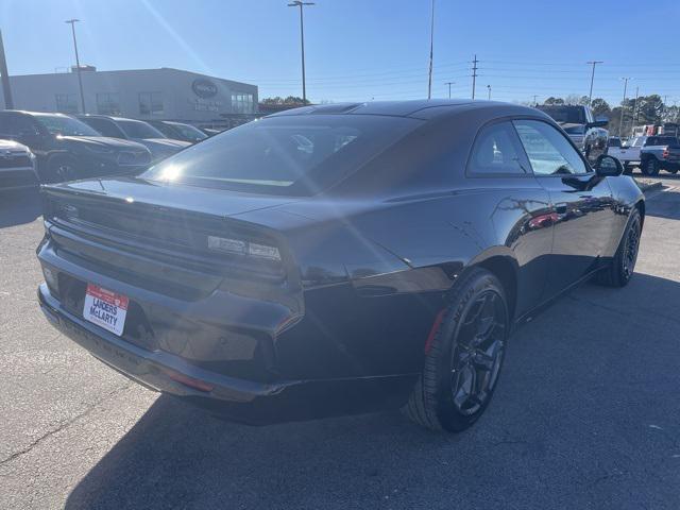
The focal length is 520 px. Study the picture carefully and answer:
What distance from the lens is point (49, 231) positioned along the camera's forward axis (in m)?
2.64

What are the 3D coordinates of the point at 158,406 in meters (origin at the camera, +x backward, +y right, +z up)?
(-2.73, -0.95, -0.79)

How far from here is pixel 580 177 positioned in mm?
3604

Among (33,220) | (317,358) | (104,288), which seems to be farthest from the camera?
(33,220)

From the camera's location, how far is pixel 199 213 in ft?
6.29

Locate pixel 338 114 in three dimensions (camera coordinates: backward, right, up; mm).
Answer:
(-2967, -9, 799)

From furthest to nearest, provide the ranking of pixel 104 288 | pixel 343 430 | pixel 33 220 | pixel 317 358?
1. pixel 33 220
2. pixel 343 430
3. pixel 104 288
4. pixel 317 358

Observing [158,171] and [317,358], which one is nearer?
[317,358]

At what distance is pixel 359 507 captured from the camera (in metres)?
2.03

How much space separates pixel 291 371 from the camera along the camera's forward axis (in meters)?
1.79

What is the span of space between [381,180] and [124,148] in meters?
8.60

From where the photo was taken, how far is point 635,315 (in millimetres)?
4242

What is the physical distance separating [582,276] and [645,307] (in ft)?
3.07

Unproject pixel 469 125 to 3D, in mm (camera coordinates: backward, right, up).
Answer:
(-2727, 673, 673)

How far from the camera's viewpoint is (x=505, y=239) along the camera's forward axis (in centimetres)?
260

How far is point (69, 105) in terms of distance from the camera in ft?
147

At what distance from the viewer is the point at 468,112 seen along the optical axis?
280 cm

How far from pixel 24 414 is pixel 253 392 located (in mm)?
1531

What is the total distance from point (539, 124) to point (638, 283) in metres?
2.57

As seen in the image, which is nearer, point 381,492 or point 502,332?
point 381,492

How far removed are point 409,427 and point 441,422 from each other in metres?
0.25

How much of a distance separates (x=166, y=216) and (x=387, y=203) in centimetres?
87

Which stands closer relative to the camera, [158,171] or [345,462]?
[345,462]
